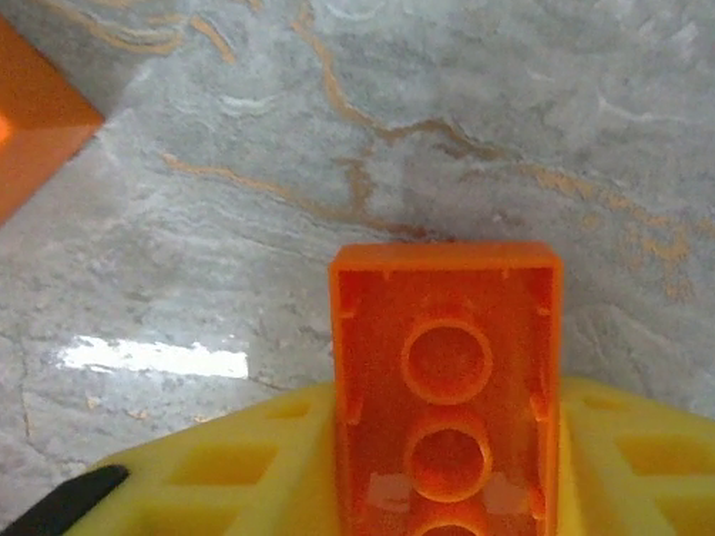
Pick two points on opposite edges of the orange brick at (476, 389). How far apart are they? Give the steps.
Actual size ≈ 3.1 cm
Edges: (338, 389), (557, 389)
Size in the image = 557 - 338 = 219 px
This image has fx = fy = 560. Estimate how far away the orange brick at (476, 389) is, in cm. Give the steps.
Distance from the camera = focal length × actual size / size in the image = 560 × 3.1 / 219 = 7.9 cm
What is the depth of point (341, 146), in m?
0.086
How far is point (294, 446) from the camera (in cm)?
6.8
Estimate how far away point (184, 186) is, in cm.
8.7
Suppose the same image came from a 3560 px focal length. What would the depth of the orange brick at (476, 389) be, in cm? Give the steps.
Distance from the camera = focal length × actual size / size in the image = 3560 × 3.1 / 219 = 50.4 cm
